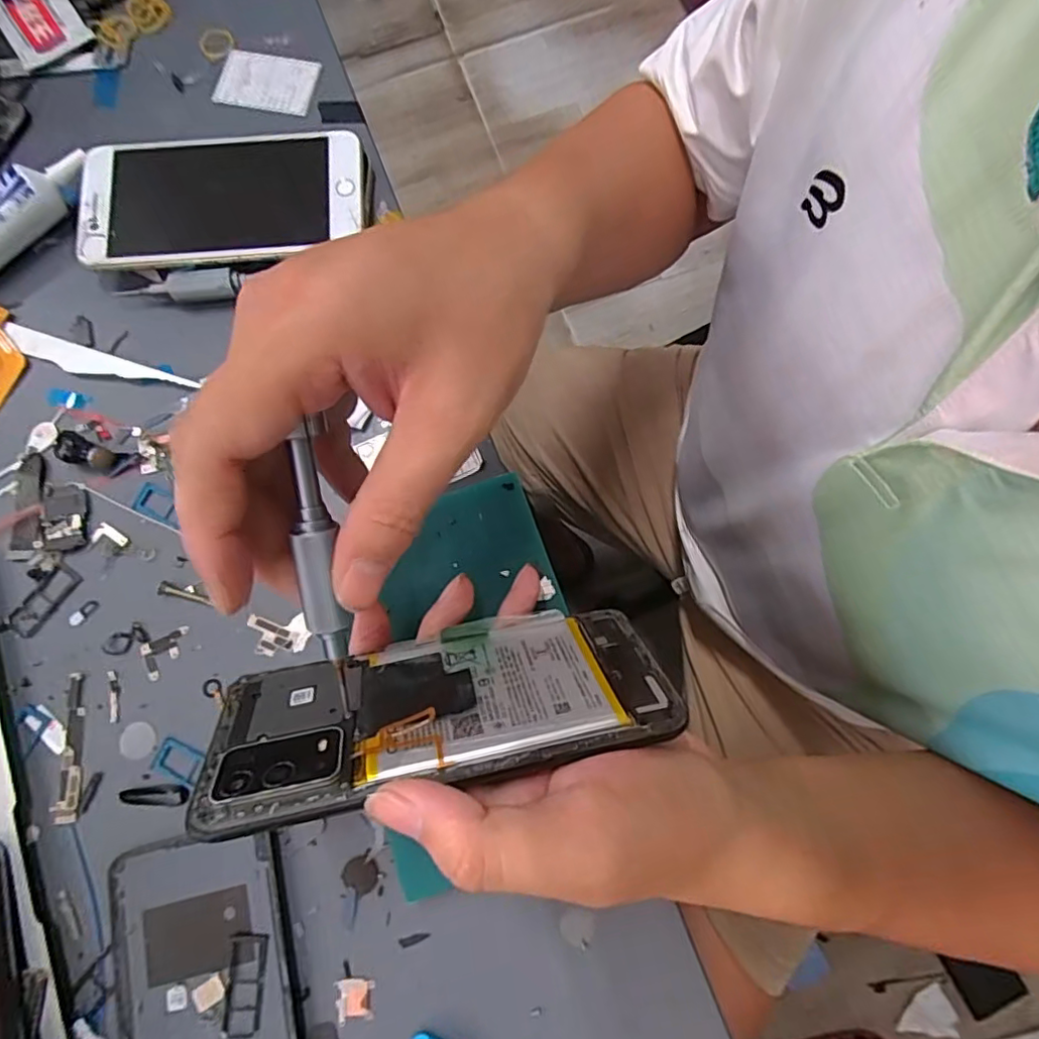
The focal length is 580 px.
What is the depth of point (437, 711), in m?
0.211
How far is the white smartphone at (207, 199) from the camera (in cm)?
33.0
